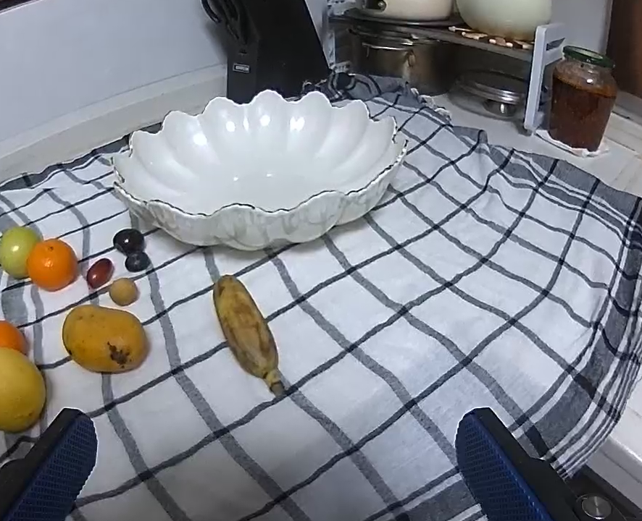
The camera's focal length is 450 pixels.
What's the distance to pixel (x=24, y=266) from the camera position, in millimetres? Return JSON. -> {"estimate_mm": 347}
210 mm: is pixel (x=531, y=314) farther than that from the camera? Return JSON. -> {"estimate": true}
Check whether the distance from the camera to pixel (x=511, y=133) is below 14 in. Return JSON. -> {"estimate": false}
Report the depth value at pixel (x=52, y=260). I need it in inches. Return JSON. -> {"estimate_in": 13}
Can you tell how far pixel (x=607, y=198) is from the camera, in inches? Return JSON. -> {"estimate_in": 18}
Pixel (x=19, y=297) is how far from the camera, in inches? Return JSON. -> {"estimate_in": 13}
